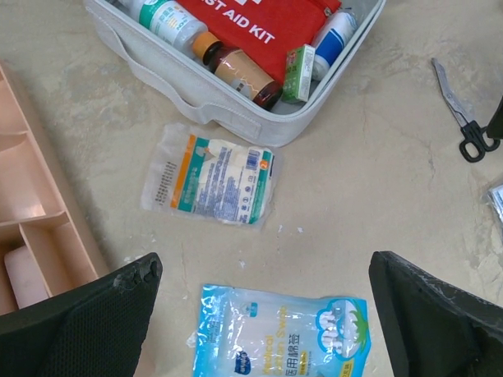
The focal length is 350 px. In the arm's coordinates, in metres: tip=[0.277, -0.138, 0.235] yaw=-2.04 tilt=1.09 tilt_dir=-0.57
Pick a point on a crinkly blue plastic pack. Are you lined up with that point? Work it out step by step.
Crinkly blue plastic pack: pixel (274, 338)
Spot straight below the gripper: (240, 277)
Error right in the picture: about 0.034 m
Error up in the picture: about -0.059 m
Picture right, in the arm's axes = (cos(yaw), sin(yaw)) = (cos(-2.04), sin(-2.04)) = (-0.452, -0.892)
Picture up, in the arm's axes = (-sin(yaw), cos(yaw)) = (0.892, -0.452)
Move = error right * picture right + error up * picture up = 0.034 * (-0.452, -0.892) + (-0.059) * (0.892, -0.452) = (-0.068, -0.004) m
Target = tip + move = (0.277, -0.138) + (-0.068, -0.004) = (0.209, -0.142) m
Distance to move = sqrt((-0.068)^2 + (-0.004)^2) = 0.068 m
Lined up (within 0.02 m)? 0.068 >= 0.02, so no
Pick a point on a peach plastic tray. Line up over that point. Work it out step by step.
Peach plastic tray: pixel (7, 209)
Spot straight below the gripper: (240, 277)
Error right in the picture: about -0.206 m
Error up in the picture: about 0.054 m
Picture right, in the arm's axes = (cos(yaw), sin(yaw)) = (cos(-2.04), sin(-2.04)) = (-0.452, -0.892)
Picture up, in the arm's axes = (-sin(yaw), cos(yaw)) = (0.892, -0.452)
Move = error right * picture right + error up * picture up = -0.206 * (-0.452, -0.892) + 0.054 * (0.892, -0.452) = (0.141, 0.159) m
Target = tip + move = (0.277, -0.138) + (0.141, 0.159) = (0.418, 0.021) m
Distance to move = sqrt(0.141^2 + 0.159^2) = 0.213 m
Lined up before the move (within 0.02 m)? 0.213 >= 0.02, so no
